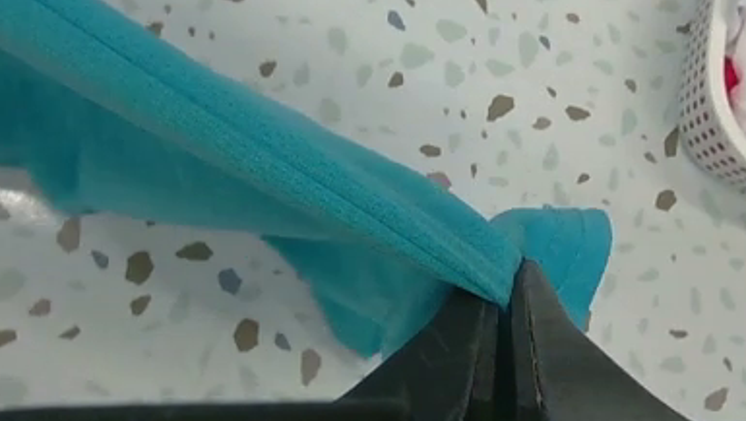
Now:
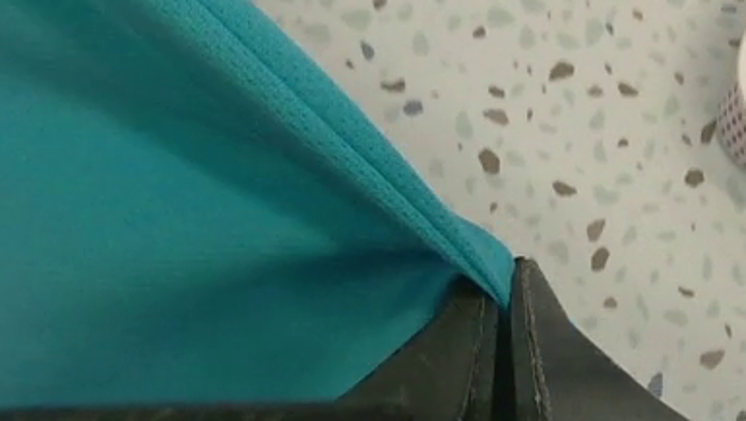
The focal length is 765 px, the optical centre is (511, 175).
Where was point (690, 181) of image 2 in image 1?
[662, 205]
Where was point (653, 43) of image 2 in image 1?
[596, 49]
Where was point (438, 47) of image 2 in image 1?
[351, 110]
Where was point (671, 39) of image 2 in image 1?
[614, 40]
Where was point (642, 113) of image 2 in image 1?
[598, 138]
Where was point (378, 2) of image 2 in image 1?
[266, 68]
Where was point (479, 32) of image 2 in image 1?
[396, 79]
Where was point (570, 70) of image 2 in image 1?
[510, 104]
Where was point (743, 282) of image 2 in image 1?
[733, 305]
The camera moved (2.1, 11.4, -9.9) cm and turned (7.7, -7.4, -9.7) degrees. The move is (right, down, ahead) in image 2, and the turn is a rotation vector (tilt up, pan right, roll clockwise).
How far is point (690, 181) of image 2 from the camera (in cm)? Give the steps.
In image 1: (662, 205)
Lens distortion: small
With the camera's turn undone = (662, 205) rotated by (-7.7, 7.4, 9.7) degrees = (754, 347)
Disparity in y = 347 − 181 = 166 px
Pixels from centre = 347 − 175 = 172 px
Depth = (focal length × move down − pixels from centre × move ahead) ÷ disparity = (765 × 11.4 − 172 × (-9.9)) ÷ 166 = (8721 − (-1702.8)) ÷ 166 = 10423.8 ÷ 166 = 62.8 cm
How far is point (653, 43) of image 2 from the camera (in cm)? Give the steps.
In image 1: (596, 49)
Lens distortion: small
With the camera's turn undone = (596, 49) rotated by (-7.7, 7.4, 9.7) degrees = (708, 175)
Disparity in y = 175 − 43 = 132 px
Pixels from centre = 175 − 175 = 0 px
Depth = (focal length × move down − pixels from centre × move ahead) ÷ disparity = (765 × 11.4 − 0 × (-9.9)) ÷ 132 = (8721 − 0) ÷ 132 = 8721 ÷ 132 = 66.1 cm
